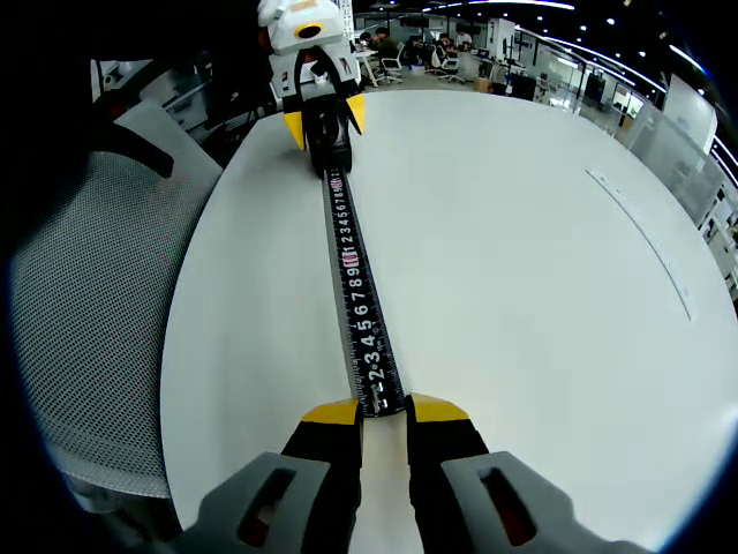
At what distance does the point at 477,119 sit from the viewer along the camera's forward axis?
1.168ft

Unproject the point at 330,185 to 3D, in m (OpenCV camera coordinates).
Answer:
(-0.046, -0.095, 0.221)

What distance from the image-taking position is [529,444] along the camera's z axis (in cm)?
10.1

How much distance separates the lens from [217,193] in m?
0.27

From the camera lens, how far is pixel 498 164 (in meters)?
0.26

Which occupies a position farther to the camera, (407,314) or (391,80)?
(391,80)

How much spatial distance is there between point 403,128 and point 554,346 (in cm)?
35.0

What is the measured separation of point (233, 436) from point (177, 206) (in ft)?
0.95

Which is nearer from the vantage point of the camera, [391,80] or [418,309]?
[418,309]

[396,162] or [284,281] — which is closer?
[284,281]

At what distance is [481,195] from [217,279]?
26.3 cm

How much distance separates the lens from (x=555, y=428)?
0.10 metres

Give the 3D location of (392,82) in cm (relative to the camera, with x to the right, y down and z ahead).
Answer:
(25.2, -346.8, 317.0)

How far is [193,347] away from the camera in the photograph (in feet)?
0.49

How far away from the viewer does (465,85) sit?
3.11 metres

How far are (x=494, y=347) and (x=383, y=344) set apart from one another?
71 mm

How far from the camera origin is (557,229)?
0.631ft

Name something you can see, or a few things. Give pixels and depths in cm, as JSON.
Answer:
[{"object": "blade", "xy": [358, 304], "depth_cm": 14.8}, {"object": "case", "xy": [328, 128], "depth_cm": 20.8}]
